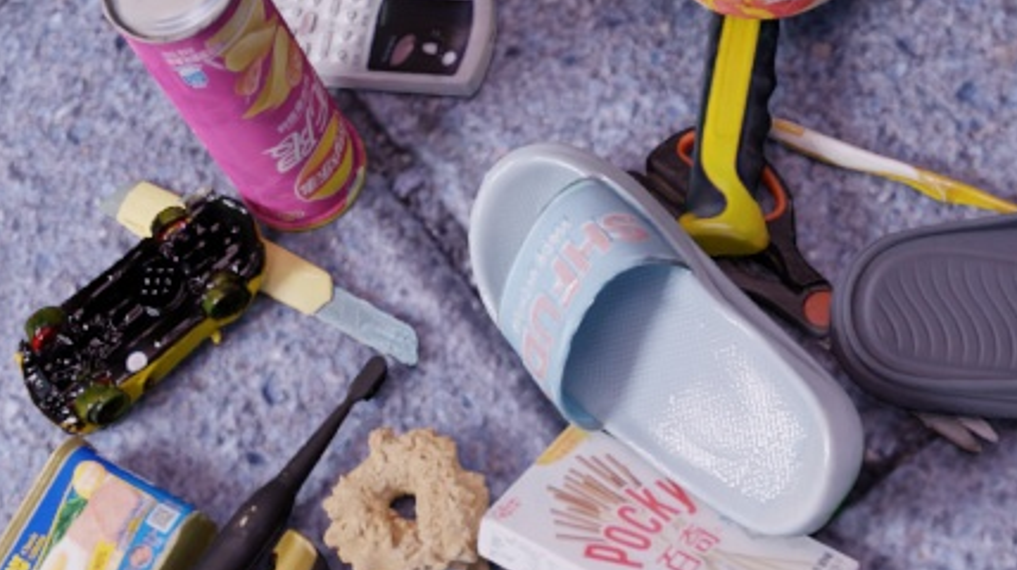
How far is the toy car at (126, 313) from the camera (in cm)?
114.9
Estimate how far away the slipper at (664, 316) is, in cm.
102.1
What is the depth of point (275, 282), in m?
1.140
